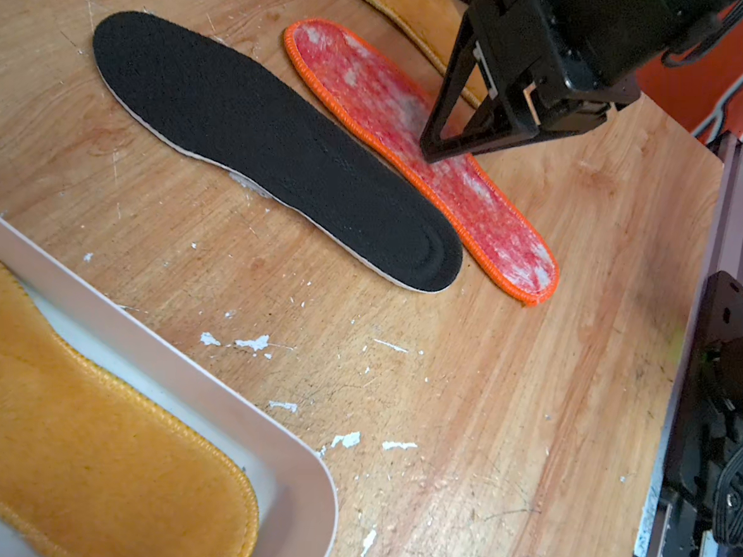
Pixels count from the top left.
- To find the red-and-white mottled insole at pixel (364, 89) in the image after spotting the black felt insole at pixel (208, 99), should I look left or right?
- right
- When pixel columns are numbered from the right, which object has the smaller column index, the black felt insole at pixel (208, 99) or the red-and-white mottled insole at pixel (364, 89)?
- the red-and-white mottled insole
